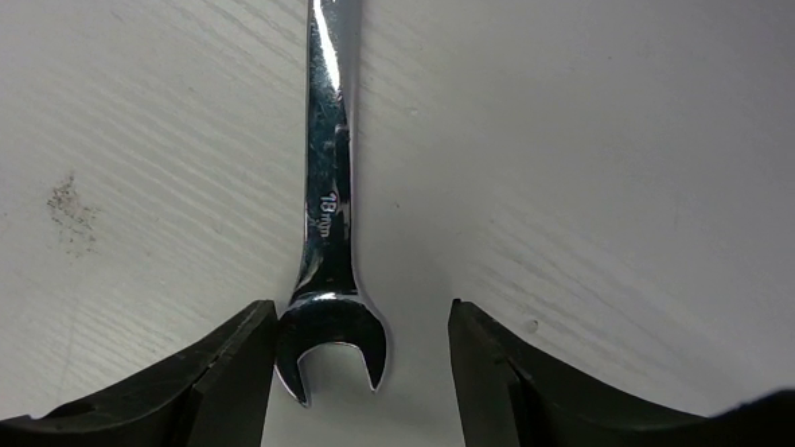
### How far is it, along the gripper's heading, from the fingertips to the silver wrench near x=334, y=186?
24 millimeters

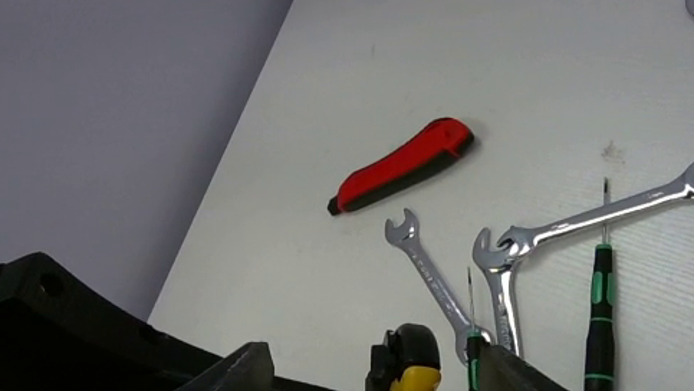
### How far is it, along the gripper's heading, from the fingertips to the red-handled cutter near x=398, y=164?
296 millimeters

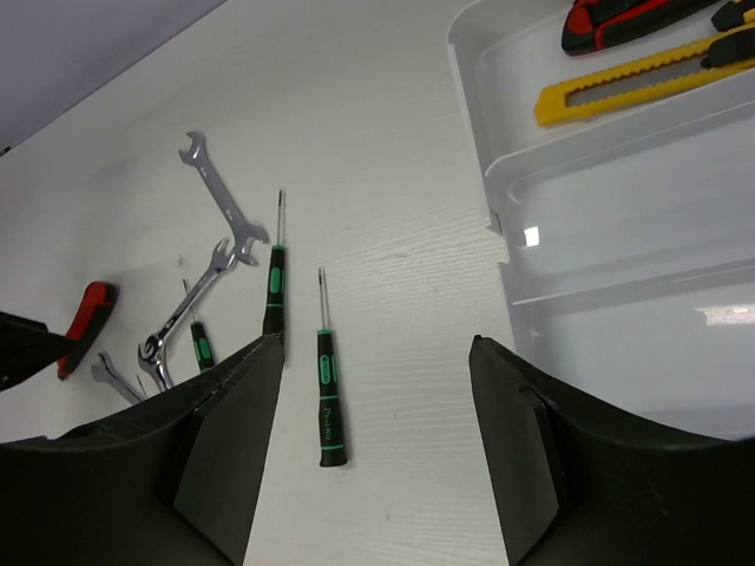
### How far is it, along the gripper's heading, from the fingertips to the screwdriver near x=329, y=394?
77 millimeters

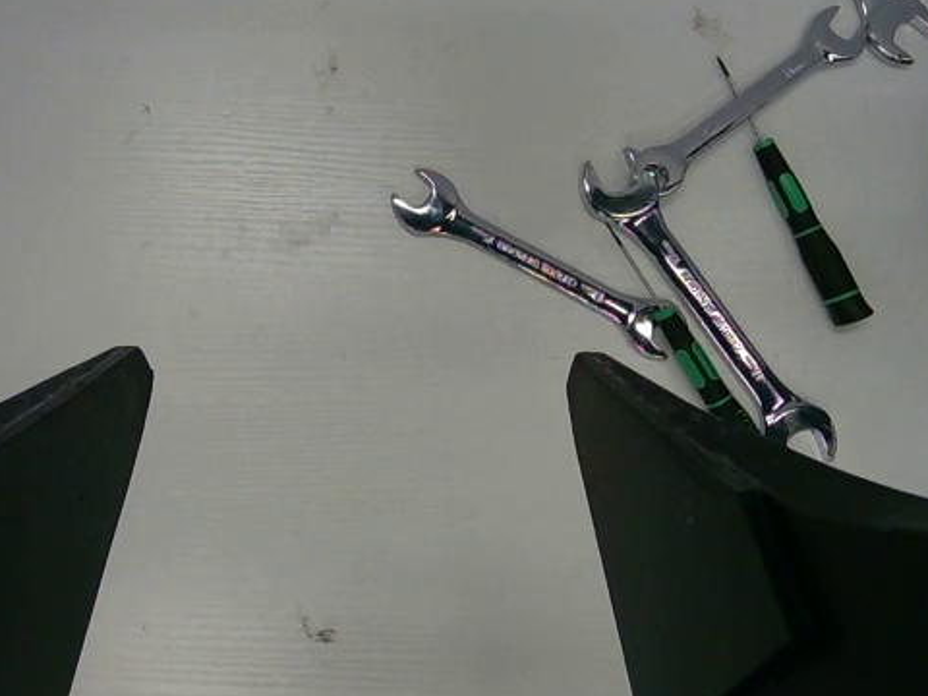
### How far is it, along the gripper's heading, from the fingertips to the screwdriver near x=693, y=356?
117 millimeters

